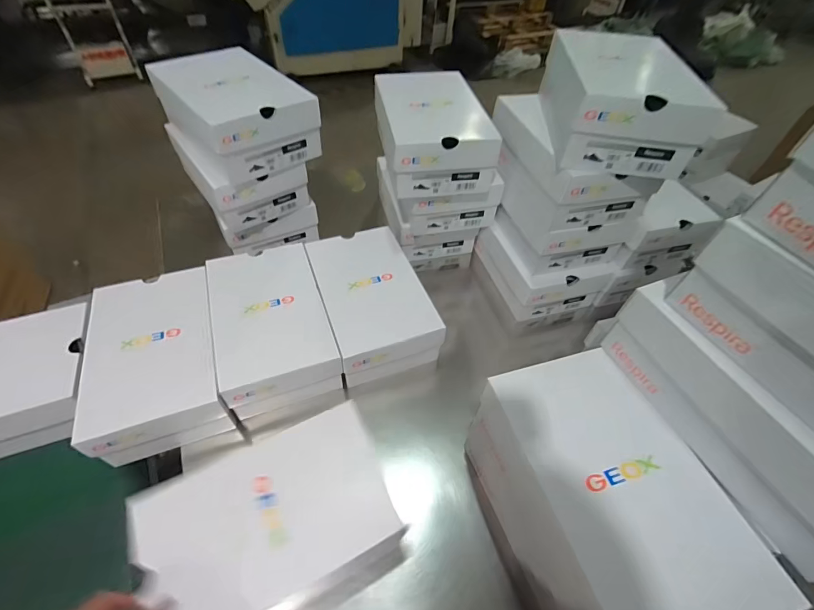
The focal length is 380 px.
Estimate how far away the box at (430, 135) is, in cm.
75.6
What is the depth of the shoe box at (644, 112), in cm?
61.7
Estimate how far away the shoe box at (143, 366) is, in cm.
64.3
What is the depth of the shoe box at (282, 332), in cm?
70.1
